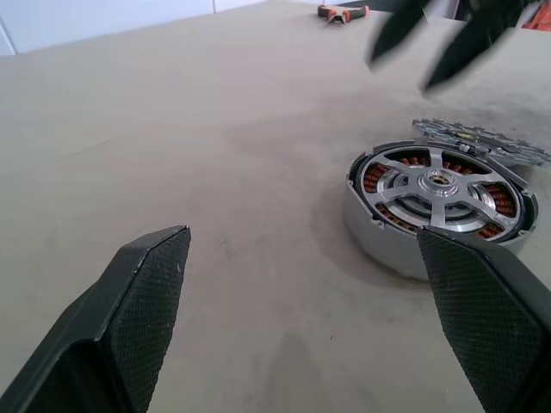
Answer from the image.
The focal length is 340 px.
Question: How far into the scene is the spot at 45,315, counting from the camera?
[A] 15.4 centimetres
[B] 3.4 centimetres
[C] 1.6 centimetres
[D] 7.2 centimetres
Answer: [A]

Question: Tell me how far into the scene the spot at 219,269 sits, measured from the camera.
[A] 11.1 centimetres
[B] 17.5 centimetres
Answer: [B]

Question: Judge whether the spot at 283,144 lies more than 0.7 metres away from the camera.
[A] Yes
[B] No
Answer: [B]

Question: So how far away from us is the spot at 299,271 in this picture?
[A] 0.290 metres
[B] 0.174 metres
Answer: [B]

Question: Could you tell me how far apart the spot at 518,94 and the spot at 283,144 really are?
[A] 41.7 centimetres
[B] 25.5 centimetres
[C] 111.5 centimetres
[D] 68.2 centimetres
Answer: [B]

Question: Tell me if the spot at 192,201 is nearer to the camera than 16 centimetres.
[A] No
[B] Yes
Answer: [A]

